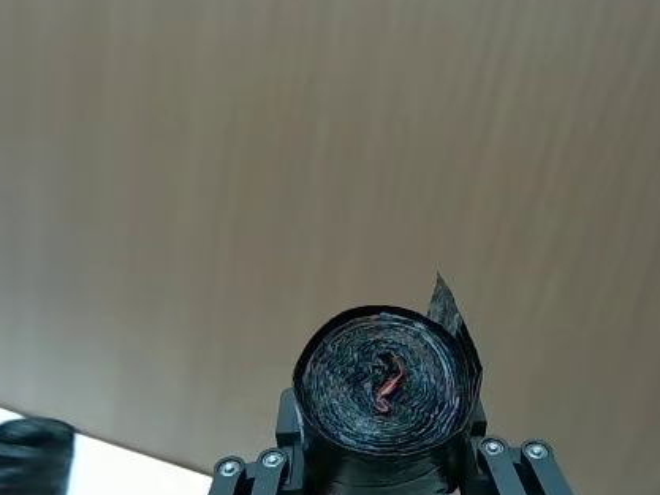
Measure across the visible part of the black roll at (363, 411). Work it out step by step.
Real size: about 3.5 cm
Edge pixels: (301, 418), (475, 400)
Size in the image = sqrt((475 - 301)^2 + (418 - 400)^2) = 175 px
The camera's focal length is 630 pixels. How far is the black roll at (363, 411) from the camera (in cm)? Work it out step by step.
Distance = focal length * real size / size in the image = 630 * 3.5 / 175 = 12.6 cm
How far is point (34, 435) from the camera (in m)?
0.314
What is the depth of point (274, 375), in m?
0.488
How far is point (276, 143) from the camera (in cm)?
43.3
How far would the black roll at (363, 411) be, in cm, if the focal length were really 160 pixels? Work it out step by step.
Distance = focal length * real size / size in the image = 160 * 3.5 / 175 = 3.2 cm
